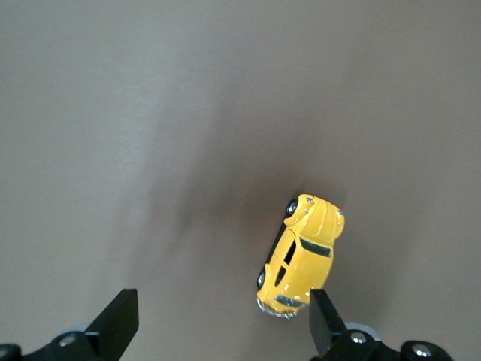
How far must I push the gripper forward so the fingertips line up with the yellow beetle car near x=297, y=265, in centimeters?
6.8 cm
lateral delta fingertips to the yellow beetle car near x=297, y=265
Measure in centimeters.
right: 5.4 cm
